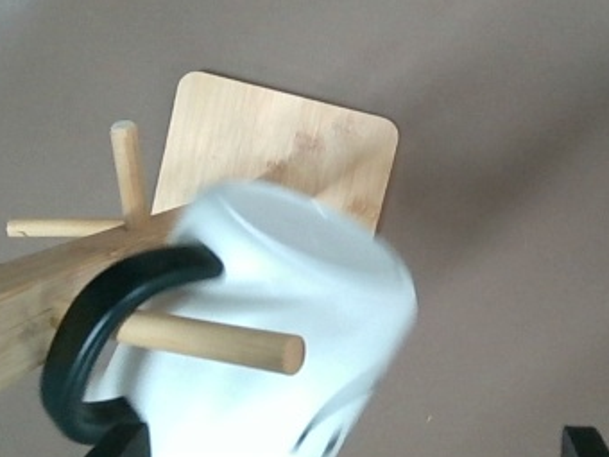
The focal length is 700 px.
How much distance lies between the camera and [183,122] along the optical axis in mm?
511

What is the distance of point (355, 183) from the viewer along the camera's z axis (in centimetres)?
49.2

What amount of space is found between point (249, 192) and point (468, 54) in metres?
0.302

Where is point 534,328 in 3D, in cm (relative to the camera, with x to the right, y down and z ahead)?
(16.7, 7.3, 48.9)

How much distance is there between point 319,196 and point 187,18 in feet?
0.524

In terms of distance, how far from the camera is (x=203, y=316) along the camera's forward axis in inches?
8.13

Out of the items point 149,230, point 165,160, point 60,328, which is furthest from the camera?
point 165,160

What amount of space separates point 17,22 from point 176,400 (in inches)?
16.36

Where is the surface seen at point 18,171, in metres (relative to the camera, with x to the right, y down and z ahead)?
(-0.211, -0.044, 0.550)

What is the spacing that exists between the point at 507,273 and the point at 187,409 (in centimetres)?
32.8

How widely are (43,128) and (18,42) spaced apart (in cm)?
6.5

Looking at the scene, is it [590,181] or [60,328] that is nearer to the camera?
[60,328]

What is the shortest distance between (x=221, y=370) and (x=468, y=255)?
314 millimetres

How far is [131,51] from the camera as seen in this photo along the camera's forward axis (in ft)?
1.707

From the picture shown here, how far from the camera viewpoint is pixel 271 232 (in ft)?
0.697

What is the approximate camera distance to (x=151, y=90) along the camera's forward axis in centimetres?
52.1

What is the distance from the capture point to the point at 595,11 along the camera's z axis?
1.479 ft

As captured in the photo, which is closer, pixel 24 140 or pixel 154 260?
pixel 154 260

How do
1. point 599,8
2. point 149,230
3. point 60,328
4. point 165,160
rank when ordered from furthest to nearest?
point 165,160 > point 599,8 > point 149,230 > point 60,328

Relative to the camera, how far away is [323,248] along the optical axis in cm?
22.0

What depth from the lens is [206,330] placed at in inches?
7.40

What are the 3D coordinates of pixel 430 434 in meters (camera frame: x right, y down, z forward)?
(0.095, 0.153, 0.515)

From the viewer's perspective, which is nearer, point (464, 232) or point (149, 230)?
point (149, 230)
